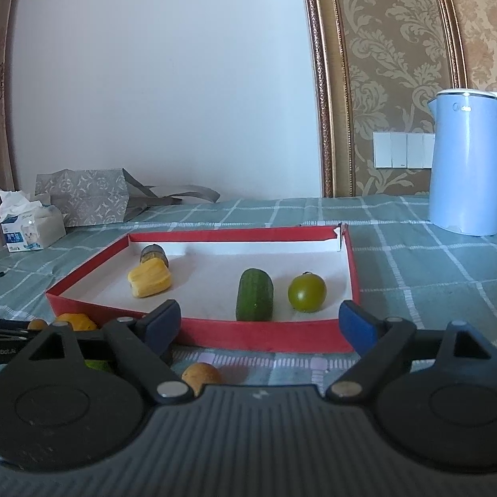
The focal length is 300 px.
To be at the blue kettle, must the tray @ (269, 336) go farther from the camera or closer to it? farther
To get to the green tomato @ (307, 293), what vertical direction in the photo does the small potato need to move in? up
Which way, left or right, should the cucumber be dragged across the image to reach the blue kettle? right
